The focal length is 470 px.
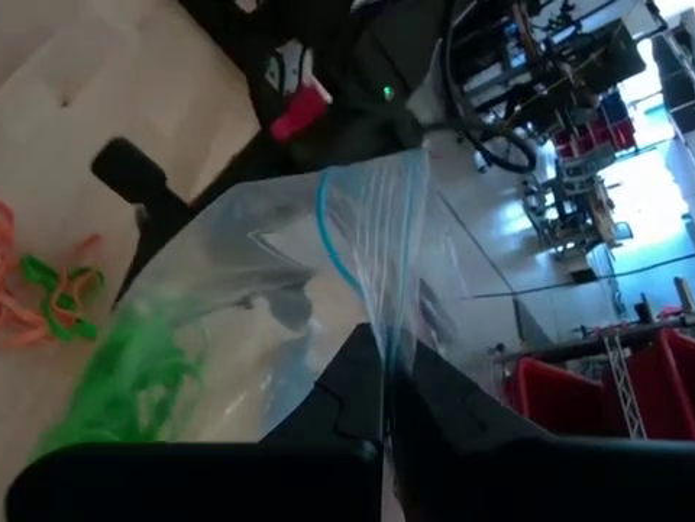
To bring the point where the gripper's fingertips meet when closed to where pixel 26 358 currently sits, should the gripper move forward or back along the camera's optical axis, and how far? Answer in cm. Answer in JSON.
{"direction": "forward", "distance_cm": 19.3}

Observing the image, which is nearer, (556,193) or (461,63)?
(461,63)

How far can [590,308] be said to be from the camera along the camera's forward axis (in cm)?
470.4

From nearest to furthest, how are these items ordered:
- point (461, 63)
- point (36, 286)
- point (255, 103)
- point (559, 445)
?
1. point (559, 445)
2. point (36, 286)
3. point (255, 103)
4. point (461, 63)

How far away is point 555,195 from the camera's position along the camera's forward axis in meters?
5.15

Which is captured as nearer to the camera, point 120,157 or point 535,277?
point 120,157

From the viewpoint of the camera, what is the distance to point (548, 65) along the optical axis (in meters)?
4.16

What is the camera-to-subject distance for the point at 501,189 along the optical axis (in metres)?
4.93

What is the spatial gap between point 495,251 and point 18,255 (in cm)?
405.1

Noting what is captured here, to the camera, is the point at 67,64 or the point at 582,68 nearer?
the point at 67,64

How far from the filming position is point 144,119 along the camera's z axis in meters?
0.45

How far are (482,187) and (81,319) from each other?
4377 mm

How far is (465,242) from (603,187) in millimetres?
2401

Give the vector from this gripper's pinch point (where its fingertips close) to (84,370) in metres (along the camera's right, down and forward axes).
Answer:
(-0.196, 0.060, 0.218)

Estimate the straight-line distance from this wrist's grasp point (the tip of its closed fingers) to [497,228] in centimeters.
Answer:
445.0

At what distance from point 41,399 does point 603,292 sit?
5235 millimetres

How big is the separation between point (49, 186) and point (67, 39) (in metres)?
0.15

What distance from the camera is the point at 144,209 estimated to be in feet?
0.99

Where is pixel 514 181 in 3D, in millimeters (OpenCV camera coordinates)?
(1865, -880, 5277)

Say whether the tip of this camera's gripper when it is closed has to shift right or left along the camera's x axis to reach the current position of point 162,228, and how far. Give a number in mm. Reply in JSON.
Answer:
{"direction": "left", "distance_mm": 129}

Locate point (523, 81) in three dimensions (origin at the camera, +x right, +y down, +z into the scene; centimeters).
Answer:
(161.8, -164.5, 434.1)

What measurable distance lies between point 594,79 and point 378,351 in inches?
184.73

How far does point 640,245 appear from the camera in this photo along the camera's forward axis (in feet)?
16.05

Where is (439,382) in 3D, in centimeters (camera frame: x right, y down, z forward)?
(1.4, 1.9, 7.4)

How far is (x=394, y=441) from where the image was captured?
86mm

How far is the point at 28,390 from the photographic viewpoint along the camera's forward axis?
0.975 feet

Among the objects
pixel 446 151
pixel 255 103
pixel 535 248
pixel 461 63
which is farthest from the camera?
pixel 535 248
